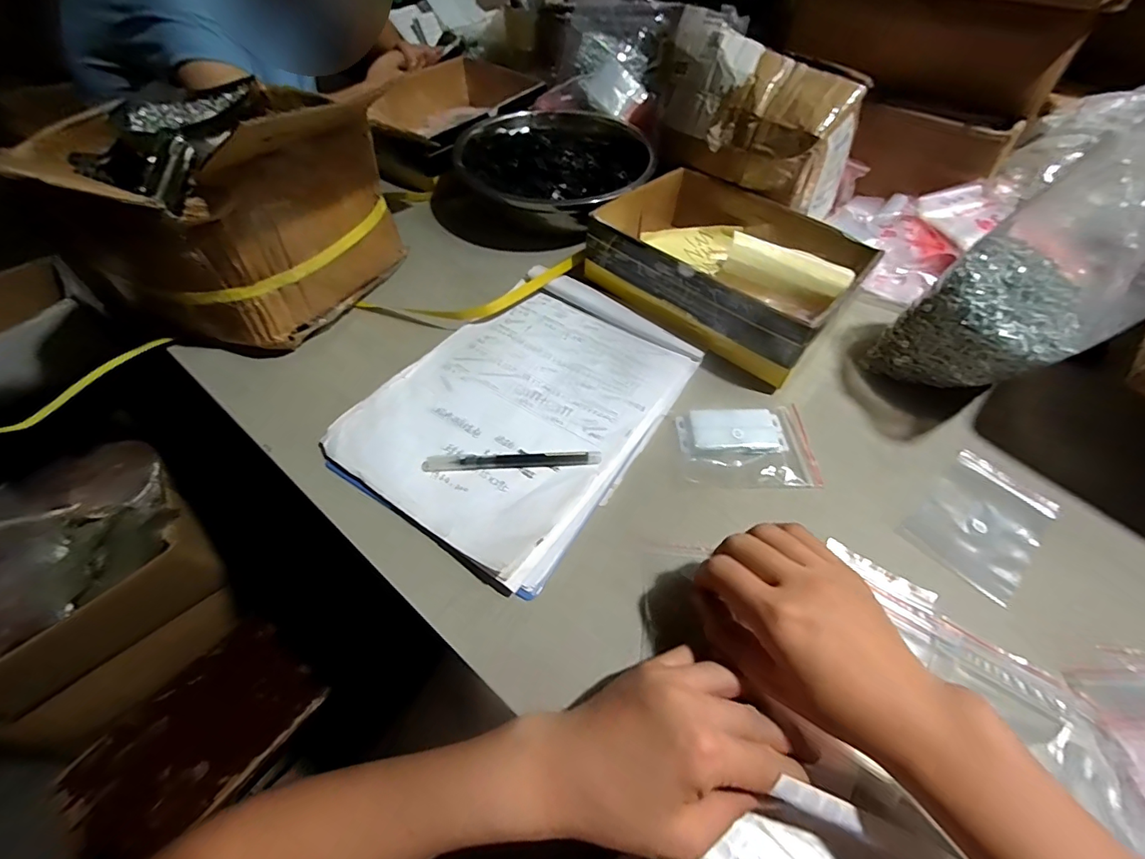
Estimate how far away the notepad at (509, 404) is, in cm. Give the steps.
Edges: (597, 290), (424, 533)
True size ≈ 27.3 cm
Size in pixels = √((597 − 424)² + (533 − 290)²) = 298 px
Focal length ≈ 490 px
Depth = focal length × true size / size in pixels = 490 × 27.3 / 298 = 44.9 cm
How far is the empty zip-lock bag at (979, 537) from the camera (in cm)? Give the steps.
Edges: (926, 491), (1033, 559)
True size ≈ 10.2 cm
Size in pixels = √((1033 − 926)² + (559 − 491)²) = 127 px
Depth = focal length × true size / size in pixels = 490 × 10.2 / 127 = 39.4 cm
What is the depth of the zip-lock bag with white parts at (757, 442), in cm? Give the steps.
Edges: (679, 446), (809, 446)
True size ≈ 11.2 cm
Size in pixels = 809 − 679 = 130 px
Depth = focal length × true size / size in pixels = 490 × 11.2 / 130 = 42.2 cm
